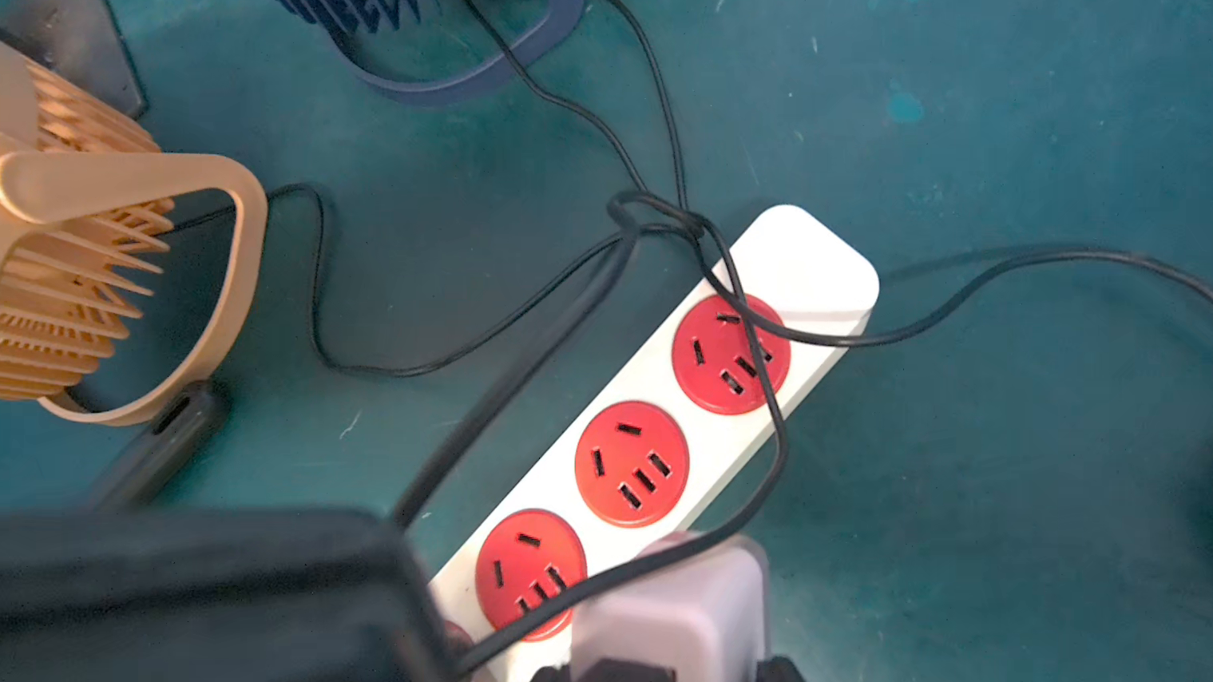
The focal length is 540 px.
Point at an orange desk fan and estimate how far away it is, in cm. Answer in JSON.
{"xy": [29, 184], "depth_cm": 18.3}
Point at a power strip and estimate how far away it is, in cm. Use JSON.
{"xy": [572, 530], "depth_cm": 17.3}
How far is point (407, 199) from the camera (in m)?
0.25
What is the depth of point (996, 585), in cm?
17.1
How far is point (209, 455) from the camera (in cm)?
24.8
